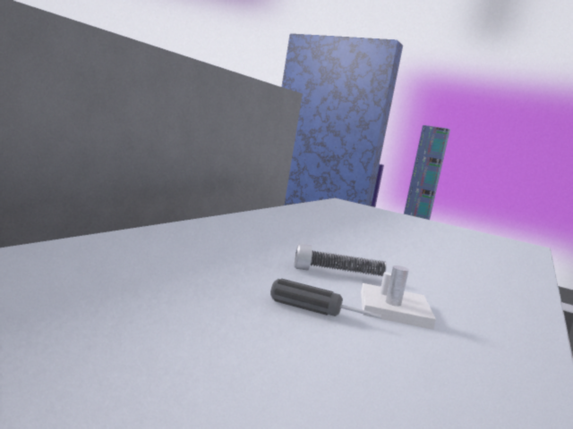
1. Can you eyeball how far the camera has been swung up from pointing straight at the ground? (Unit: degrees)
79
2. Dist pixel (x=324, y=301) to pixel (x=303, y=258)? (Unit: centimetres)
12.4
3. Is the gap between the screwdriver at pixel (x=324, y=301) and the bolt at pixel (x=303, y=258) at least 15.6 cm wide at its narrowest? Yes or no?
No
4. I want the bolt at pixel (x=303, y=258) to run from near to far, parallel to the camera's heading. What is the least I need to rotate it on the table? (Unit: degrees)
87
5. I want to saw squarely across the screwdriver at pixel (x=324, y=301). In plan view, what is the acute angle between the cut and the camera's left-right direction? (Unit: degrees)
75
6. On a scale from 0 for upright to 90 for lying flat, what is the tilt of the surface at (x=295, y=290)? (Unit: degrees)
38
